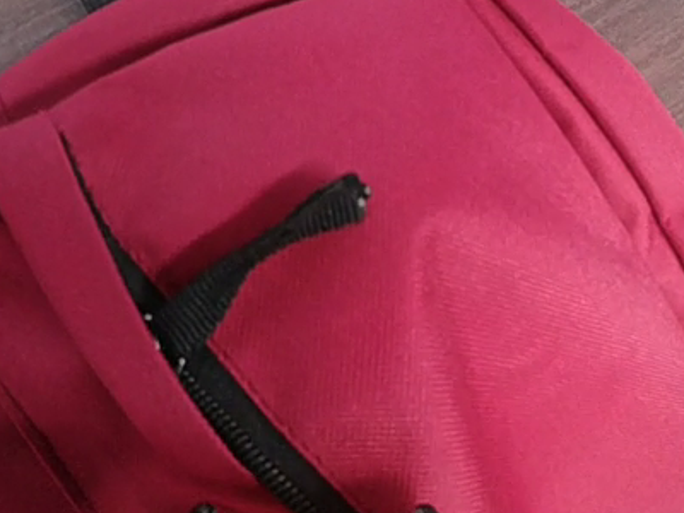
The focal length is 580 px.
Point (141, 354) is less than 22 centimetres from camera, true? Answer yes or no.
Yes.
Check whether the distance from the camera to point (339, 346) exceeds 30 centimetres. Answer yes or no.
No.
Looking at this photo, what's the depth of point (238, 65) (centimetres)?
12.6
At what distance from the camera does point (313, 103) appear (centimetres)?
12.5
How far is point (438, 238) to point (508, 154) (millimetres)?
42
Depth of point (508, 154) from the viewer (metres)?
0.143
